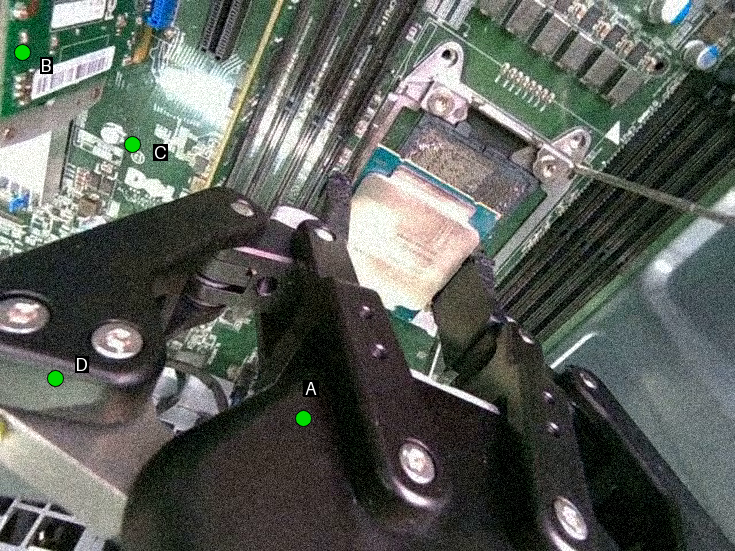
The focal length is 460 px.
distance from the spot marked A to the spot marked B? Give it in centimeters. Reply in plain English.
The 3D distance between the spot marked A and the spot marked B comes to 9.3 centimetres.
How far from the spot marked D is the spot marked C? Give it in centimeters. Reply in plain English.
The real-world distance between the spot marked C and the spot marked D is approximately 14.0 centimetres.
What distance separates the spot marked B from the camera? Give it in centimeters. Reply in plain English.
From where the picture was taken, the spot marked B is about 9.2 centimetres away.
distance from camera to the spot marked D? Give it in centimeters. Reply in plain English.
The z-distance from the camera to the spot marked D is 5.5 centimetres.
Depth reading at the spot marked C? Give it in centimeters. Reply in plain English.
The scene depth at the spot marked C is 17.0 centimetres.
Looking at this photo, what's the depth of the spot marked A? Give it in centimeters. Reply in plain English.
Relative to the camera, the spot marked A sits at a depth of 6.7 centimetres.
